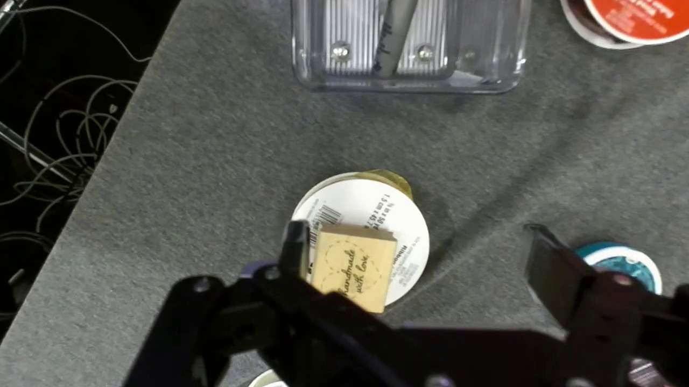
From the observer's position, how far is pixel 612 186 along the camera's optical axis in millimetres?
298

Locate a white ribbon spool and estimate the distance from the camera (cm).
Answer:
(412, 231), 27.5 cm

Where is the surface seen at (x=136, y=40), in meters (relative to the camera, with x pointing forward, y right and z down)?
(0.888, -0.466, -0.351)

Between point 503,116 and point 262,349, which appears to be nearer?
point 262,349

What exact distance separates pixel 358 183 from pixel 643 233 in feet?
0.764

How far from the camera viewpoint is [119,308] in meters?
0.296

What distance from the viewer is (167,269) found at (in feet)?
0.955

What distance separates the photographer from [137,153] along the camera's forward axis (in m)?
0.269

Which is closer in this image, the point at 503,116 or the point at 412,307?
the point at 503,116

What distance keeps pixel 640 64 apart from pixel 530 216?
0.129 m

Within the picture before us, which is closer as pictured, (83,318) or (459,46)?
(459,46)

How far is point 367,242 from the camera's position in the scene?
0.250 meters

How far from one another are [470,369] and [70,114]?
1068 millimetres

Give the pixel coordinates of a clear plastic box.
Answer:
(409, 84)

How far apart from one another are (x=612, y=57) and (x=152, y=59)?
31.1 centimetres

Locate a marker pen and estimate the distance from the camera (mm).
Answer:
[395,38], 214 mm

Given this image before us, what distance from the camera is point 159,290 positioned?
294 mm

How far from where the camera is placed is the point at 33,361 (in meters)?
0.301

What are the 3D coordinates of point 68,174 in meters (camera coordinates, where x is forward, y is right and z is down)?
(0.943, -0.657, -0.051)

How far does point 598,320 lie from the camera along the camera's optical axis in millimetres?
90
